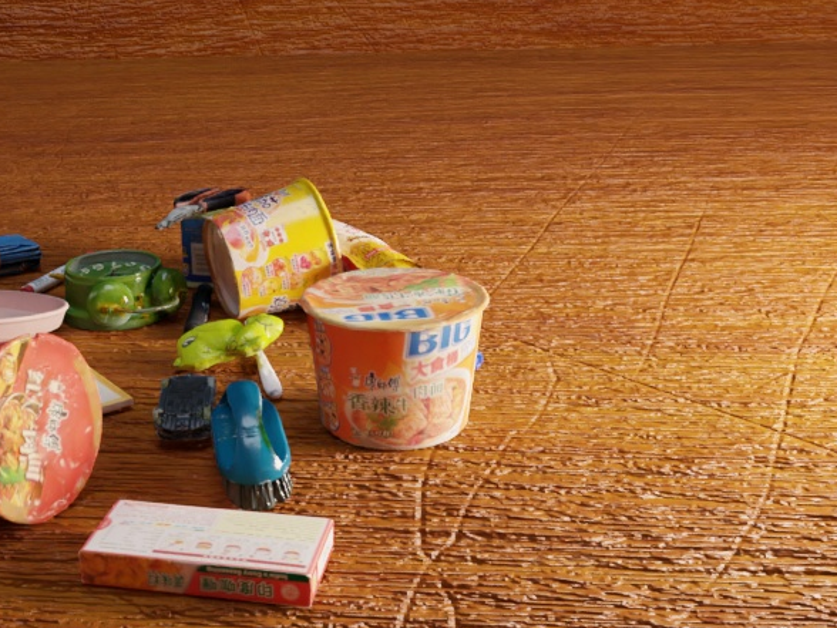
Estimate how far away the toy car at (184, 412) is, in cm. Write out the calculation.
Edges: (184, 373), (184, 442)
Physical size parallel to the image plane: about 5.8 cm
Size in pixels = 442 - 373 = 69 px
Focal length: about 1310 px
Distance from the camera = focal length * physical size / size in pixels = 1310 * 5.8 / 69 = 110.1 cm
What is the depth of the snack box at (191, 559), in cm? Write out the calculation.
Edges: (84, 543), (326, 567)
Physical size parallel to the image plane: about 16.2 cm
Size in pixels = sqrt((326 - 84)^2 + (567 - 543)^2) = 243 px
Distance from the camera = focal length * physical size / size in pixels = 1310 * 16.2 / 243 = 87.3 cm
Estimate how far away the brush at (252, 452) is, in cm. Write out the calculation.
Edges: (238, 380), (263, 510)
Physical size parallel to the image plane: about 10.0 cm
Size in pixels = sqrt((263 - 238)^2 + (510 - 380)^2) = 132 px
Distance from the camera = focal length * physical size / size in pixels = 1310 * 10.0 / 132 = 99.2 cm
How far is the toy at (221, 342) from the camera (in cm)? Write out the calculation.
Edges: (176, 354), (283, 324)
Physical size parallel to the image plane: about 10.4 cm
Size in pixels = sqrt((283 - 176)^2 + (354 - 324)^2) = 111 px
Distance from the camera = focal length * physical size / size in pixels = 1310 * 10.4 / 111 = 122.7 cm
